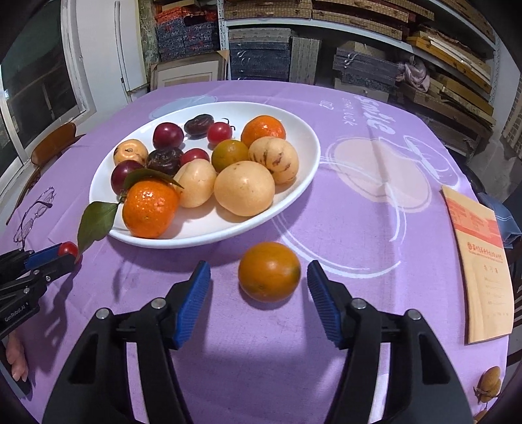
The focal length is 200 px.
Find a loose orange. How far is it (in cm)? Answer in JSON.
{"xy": [269, 271], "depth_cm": 10.3}
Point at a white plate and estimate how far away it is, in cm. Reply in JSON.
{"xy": [303, 183], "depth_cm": 14.4}
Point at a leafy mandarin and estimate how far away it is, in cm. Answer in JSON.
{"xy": [151, 209], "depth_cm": 12.0}
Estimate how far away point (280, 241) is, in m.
0.160
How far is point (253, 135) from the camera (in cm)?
18.1
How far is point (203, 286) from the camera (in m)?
0.100
